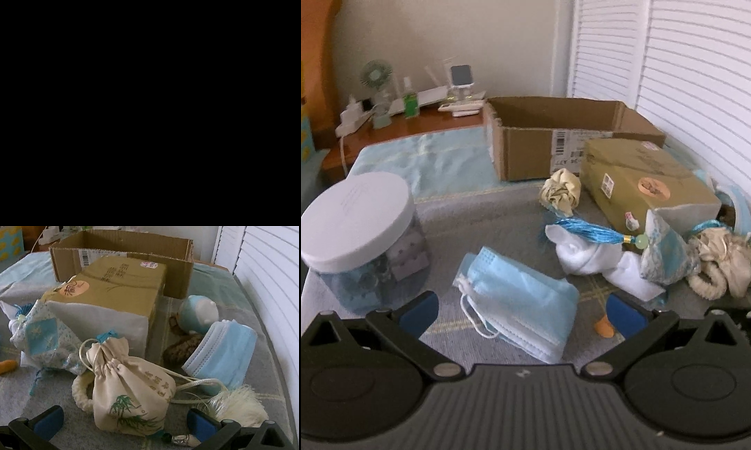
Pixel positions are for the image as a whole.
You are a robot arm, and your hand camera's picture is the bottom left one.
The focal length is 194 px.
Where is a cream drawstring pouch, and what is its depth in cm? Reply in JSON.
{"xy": [132, 391], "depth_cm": 12.6}
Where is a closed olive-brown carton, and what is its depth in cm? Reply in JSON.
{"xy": [114, 291], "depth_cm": 16.6}
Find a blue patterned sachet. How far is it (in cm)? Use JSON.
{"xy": [48, 342], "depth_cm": 15.8}
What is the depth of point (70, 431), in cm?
14.3
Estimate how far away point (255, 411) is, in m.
0.131
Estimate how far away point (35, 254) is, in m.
0.448
